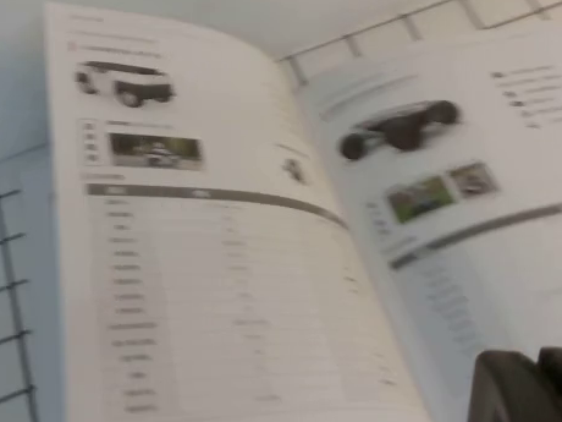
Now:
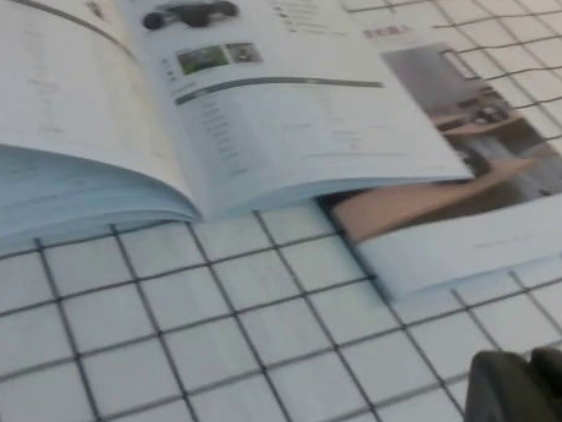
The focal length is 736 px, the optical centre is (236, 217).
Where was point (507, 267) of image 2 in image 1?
out of view
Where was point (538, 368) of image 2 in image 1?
on the gripper
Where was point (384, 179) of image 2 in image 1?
out of view
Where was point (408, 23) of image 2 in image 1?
out of view
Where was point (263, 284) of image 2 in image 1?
out of view
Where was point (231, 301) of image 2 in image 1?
out of view
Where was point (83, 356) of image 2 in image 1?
out of view
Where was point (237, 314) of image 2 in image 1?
out of view
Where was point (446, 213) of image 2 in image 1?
out of view
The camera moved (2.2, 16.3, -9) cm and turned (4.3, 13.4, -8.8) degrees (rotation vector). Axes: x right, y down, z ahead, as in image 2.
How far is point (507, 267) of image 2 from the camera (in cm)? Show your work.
In image 1: out of view, so can't triangulate
Depth ≈ 51.4 cm
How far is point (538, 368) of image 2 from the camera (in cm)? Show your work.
In image 1: it moves with the camera, so can't triangulate
Depth ≈ 10.2 cm
